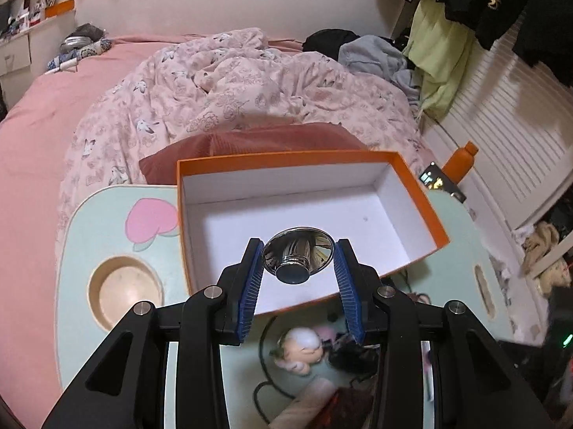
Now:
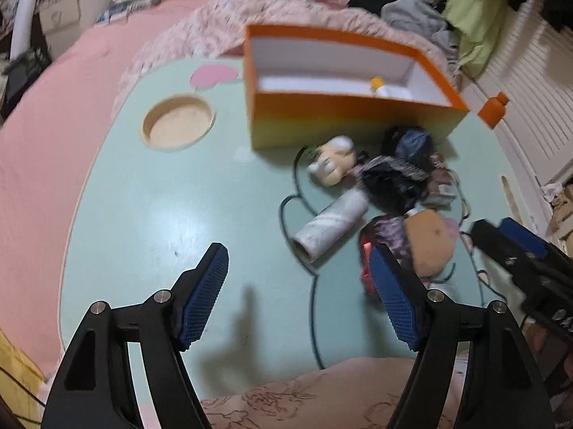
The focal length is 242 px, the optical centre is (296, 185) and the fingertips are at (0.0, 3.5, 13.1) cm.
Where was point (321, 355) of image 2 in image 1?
out of view
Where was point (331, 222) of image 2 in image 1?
[304, 415]
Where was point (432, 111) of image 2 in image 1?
[411, 260]
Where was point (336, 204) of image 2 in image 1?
[306, 395]
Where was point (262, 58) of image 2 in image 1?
[200, 196]
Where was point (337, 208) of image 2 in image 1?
[307, 400]
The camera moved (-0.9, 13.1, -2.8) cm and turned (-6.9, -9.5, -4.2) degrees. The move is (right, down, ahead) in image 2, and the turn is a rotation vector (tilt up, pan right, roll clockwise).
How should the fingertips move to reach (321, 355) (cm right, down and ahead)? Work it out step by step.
Match in image 1: out of view, so can't triangulate
Depth by eye ≈ 13.5 cm
Right of the camera ≈ 1.7 cm
Down from the camera ≈ 11.6 cm
From the fingertips = (right, down, depth) - fingertips = (1.7, 11.6, 13.5) - (0.0, 3.5, 13.1) = (1.7, 8.1, 0.4) cm
Between the fingers? no
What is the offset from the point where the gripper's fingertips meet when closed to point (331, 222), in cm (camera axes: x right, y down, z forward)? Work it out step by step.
Match in image 1: (304, 415)
Lens distortion: too large to triangulate
Depth by eye ≈ 16.4 cm
Right of the camera = (x - centre x) * depth / focal length = (331 - 296) * 16.4 / 242 = 2.4 cm
Down from the camera = (y - centre y) * depth / focal length = (222 - 185) * 16.4 / 242 = 2.5 cm
From the fingertips = (right, down, depth) - fingertips = (2.4, 2.5, 16.4) - (0.0, 3.5, 13.1) = (2.4, -1.0, 3.3) cm
Between the fingers? no
